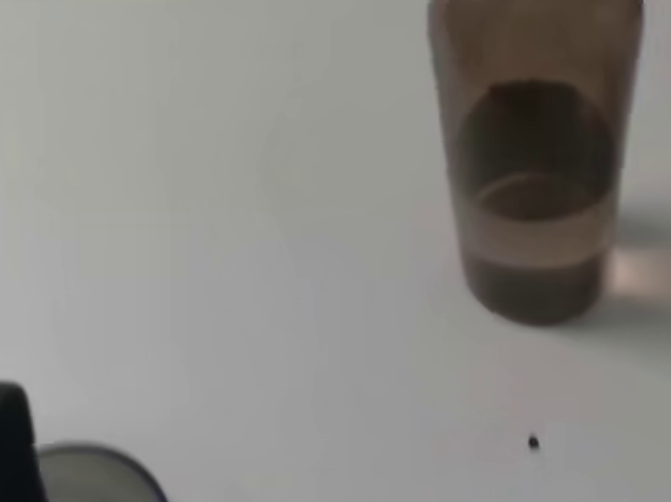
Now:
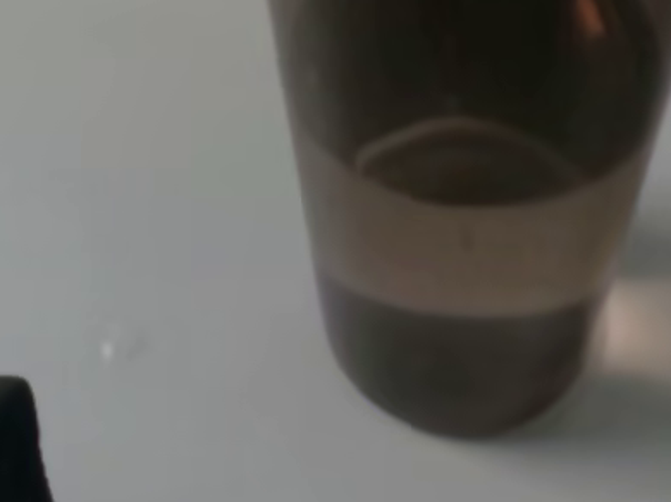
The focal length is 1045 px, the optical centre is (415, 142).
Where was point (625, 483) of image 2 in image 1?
[627, 348]
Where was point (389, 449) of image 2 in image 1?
[502, 334]
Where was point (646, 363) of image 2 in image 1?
[640, 287]
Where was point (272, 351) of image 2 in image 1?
[437, 286]
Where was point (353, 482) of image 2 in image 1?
[484, 350]
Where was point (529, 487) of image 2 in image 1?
[576, 351]
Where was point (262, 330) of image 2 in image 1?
[430, 276]
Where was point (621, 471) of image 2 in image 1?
[626, 342]
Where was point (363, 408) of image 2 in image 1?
[487, 314]
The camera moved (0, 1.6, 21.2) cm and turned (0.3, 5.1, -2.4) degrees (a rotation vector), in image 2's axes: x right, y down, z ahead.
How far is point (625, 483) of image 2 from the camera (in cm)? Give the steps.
In image 1: (627, 348)
Lens distortion: small
With the camera's turn undone = (627, 348) rotated by (-0.3, -5.1, 2.4) degrees = (523, 358)
Disparity in y = 358 − 483 = -125 px
Pixels from centre = 358 − 142 = 216 px
Depth = (focal length × move down − pixels from centre × move ahead) / disparity = (1045 × 1.6 − 216 × 21.2) / (-125) = (1672 − 4579.2) / (-125) = -2907.2 / (-125) = 23.3 cm
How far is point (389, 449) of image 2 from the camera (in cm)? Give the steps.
In image 1: (502, 334)
Lens distortion: small
With the camera's turn undone = (502, 334) rotated by (-0.3, -5.1, 2.4) degrees = (401, 341)
Disparity in y = 341 − 449 = -108 px
Pixels from centre = 341 − 142 = 199 px
Depth = (focal length × move down − pixels from centre × move ahead) / disparity = (1045 × 1.6 − 199 × 21.2) / (-108) = (1672 − 4218.8) / (-108) = -2546.8 / (-108) = 23.6 cm
